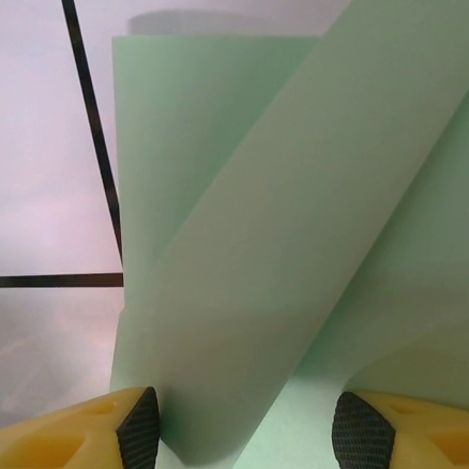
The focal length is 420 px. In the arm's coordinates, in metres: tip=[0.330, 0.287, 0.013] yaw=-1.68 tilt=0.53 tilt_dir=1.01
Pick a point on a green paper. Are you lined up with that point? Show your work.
Green paper: at (464, 311)
Spot straight below the gripper: (259, 401)
Offset right in the picture ≈ 0.039 m
Offset up in the picture ≈ 0.027 m
Picture right, in the arm's axes = (cos(yaw), sin(yaw)) = (cos(-1.68), sin(-1.68)) = (-0.109, -0.994)
Picture up, in the arm's axes = (-sin(yaw), cos(yaw)) = (0.994, -0.109)
Move = offset right * picture right + offset up * picture up = 0.039 * (-0.109, -0.994) + 0.027 * (0.994, -0.109) = (0.023, -0.042) m
Goal = tip + move = (0.330, 0.287) + (0.023, -0.042) = (0.353, 0.245) m
Length of the move = sqrt(0.023^2 + (-0.042)^2) = 0.048 m
Lined up (within 0.02 m)? 0.048 >= 0.02, so no
